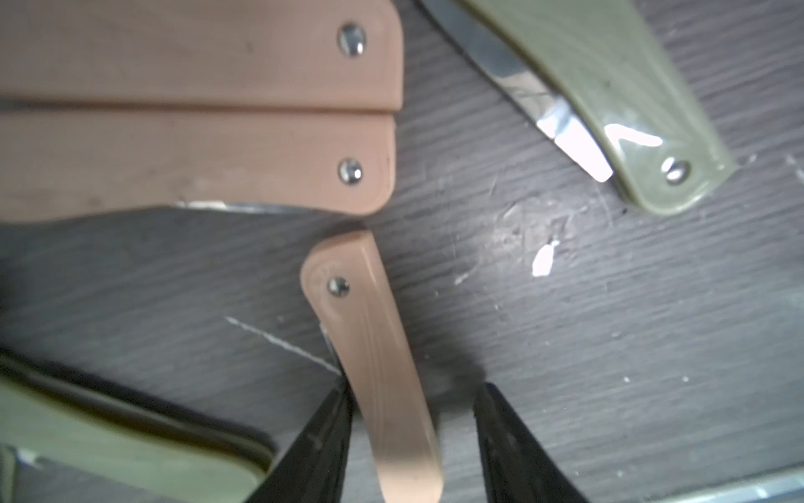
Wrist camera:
**Tell me the sideways distance I'd have to cover to line up with the peach-pink fruit knife at <370, 348>.**
0.011 m left

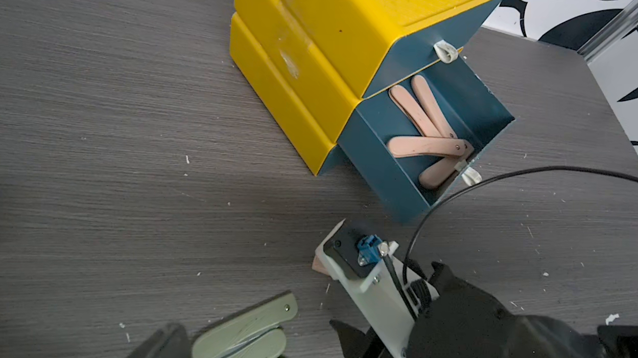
**Tell me the sideways distance I'd have to cover to line up with the open drawer at <362, 133>.**
0.018 m right

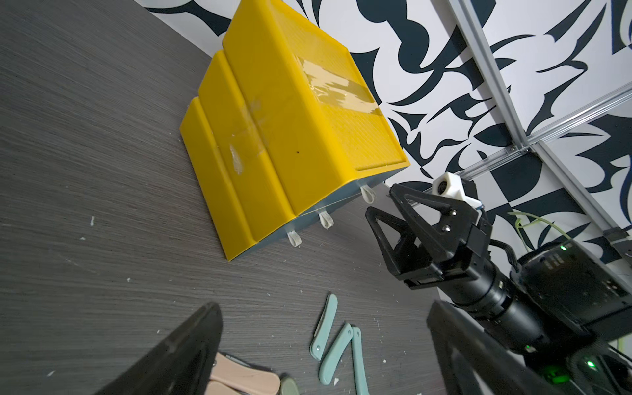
**Tell me the sideways distance I'd have to cover to line up with the drawer at <290, 137>.**
0.029 m left

